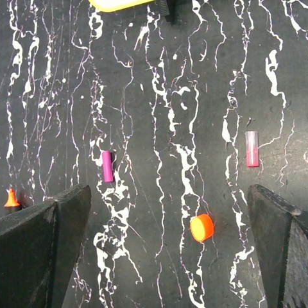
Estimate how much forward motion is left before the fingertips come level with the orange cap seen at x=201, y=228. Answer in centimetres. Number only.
5.0
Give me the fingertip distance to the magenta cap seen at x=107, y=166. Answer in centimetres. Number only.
24.5
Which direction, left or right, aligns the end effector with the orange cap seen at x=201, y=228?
right
